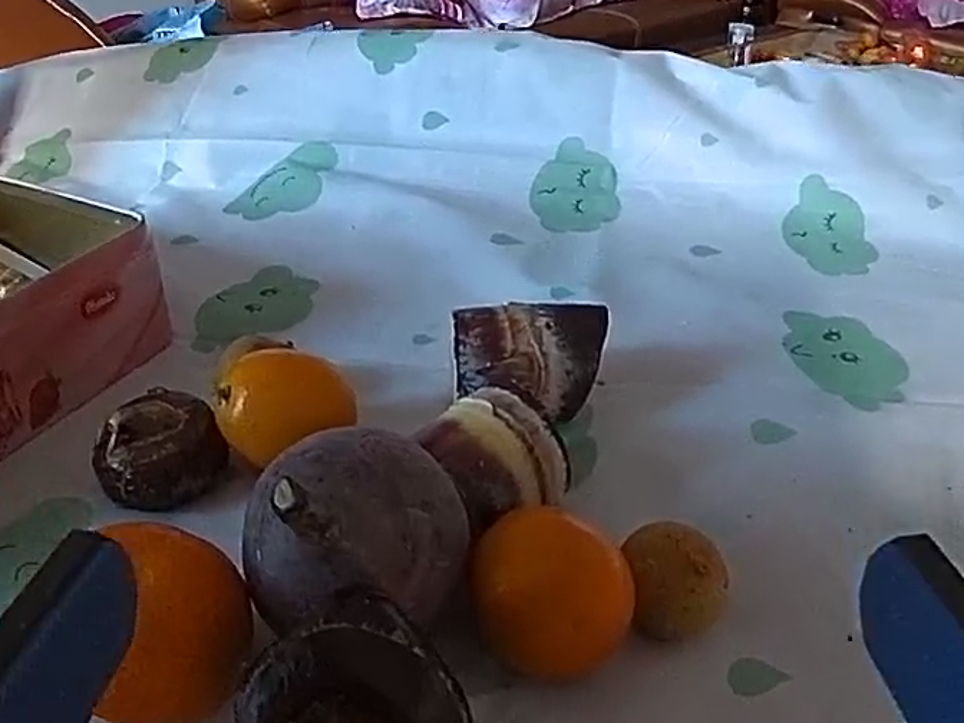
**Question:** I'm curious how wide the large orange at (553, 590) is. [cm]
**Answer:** 3.3

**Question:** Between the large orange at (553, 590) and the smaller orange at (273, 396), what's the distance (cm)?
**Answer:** 9.8

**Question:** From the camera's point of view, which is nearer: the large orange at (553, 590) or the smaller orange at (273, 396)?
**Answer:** large orange

